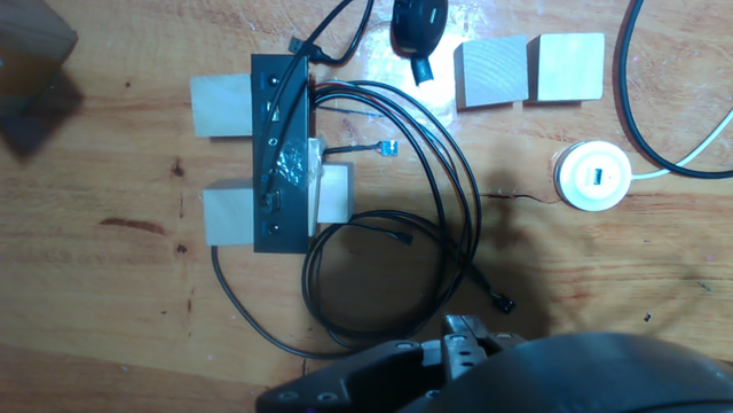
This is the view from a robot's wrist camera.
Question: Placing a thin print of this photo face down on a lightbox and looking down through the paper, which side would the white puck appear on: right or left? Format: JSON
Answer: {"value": "left"}

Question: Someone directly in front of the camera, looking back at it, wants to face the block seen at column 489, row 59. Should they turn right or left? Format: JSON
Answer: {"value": "left"}

